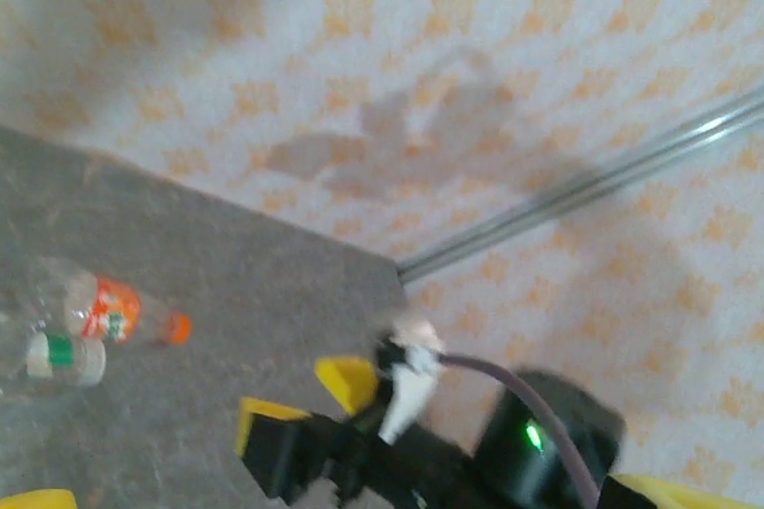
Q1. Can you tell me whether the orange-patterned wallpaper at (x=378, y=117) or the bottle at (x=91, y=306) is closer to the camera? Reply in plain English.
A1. Should be the bottle.

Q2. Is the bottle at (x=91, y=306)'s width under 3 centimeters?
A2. No

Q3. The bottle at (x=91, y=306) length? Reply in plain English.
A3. I'd say 15.3 centimeters.

